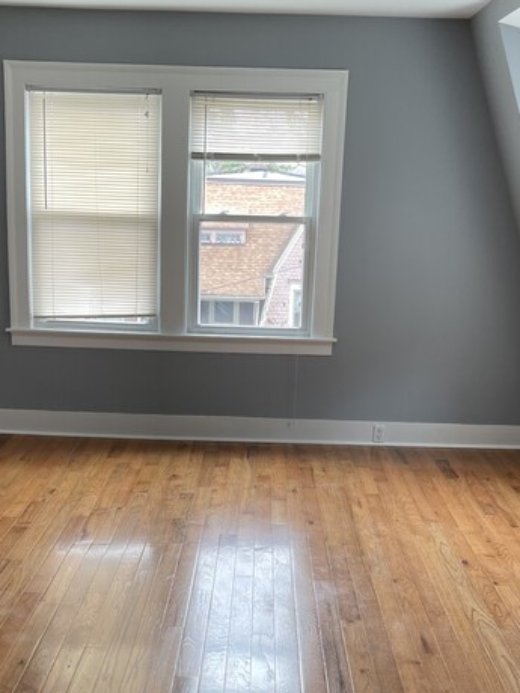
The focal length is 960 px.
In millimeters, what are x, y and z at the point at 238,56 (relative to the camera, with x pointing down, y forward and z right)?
(-1661, 5765, -125)

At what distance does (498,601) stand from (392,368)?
8.03 feet

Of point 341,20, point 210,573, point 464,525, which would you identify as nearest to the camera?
point 210,573

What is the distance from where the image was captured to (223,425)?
238 inches

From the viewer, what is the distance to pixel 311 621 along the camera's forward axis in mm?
3488

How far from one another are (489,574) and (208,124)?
10.4 ft

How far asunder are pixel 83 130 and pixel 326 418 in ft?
7.46

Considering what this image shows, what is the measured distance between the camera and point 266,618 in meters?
3.49

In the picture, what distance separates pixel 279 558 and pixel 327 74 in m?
2.99

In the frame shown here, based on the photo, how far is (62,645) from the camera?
322cm

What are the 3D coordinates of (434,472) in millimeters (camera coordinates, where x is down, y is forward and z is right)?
(735, 5569, 1018)

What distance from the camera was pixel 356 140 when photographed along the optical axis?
5.83m

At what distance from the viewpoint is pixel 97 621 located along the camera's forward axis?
11.2ft

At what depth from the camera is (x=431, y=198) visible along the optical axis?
5.89 meters

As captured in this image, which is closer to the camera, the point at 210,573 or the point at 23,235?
the point at 210,573

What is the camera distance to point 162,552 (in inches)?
163

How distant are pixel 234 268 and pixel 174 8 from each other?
1.50 meters

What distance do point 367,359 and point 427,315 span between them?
45 cm

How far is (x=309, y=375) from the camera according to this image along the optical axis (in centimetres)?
601

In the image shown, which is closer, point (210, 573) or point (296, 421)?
point (210, 573)

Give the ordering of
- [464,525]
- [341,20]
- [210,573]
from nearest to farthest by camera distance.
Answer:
[210,573] < [464,525] < [341,20]

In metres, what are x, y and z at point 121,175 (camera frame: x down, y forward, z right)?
(-1.01, 5.86, -0.83)

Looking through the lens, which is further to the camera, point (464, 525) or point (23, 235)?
point (23, 235)
